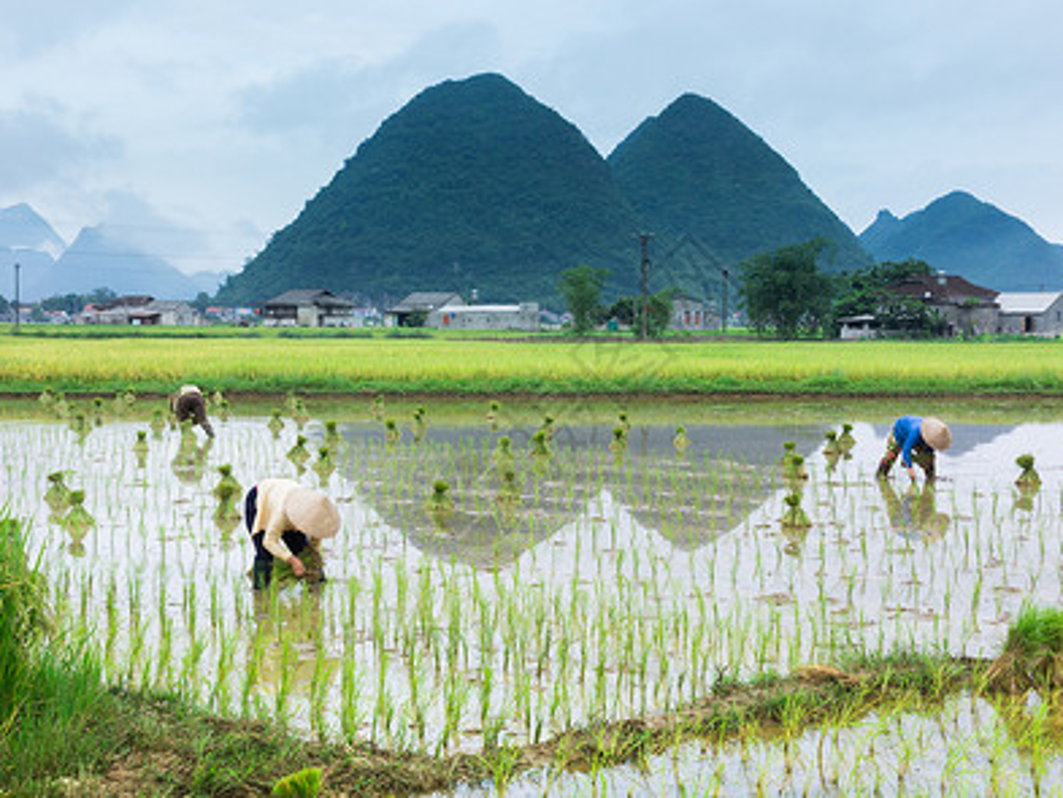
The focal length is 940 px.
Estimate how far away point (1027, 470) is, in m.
9.06
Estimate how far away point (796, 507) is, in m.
7.31
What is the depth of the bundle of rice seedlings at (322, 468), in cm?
973.4
